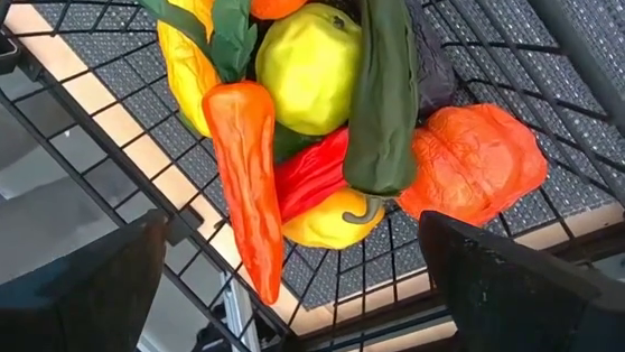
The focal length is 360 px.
Depth-wise, along the approach, the basket at column 563, row 84 lies in front of the fingers by 123 millimetres.
Measured from the fingertips, the yellow-green fruit at column 309, row 51 is 114 millimetres away.
Straight-line range from the fingertips to the long dark green vegetable at column 380, row 164: 79 millimetres.
Compared with the fingertips, the basket at column 563, row 84 sits off to the side by 170 millimetres to the right.
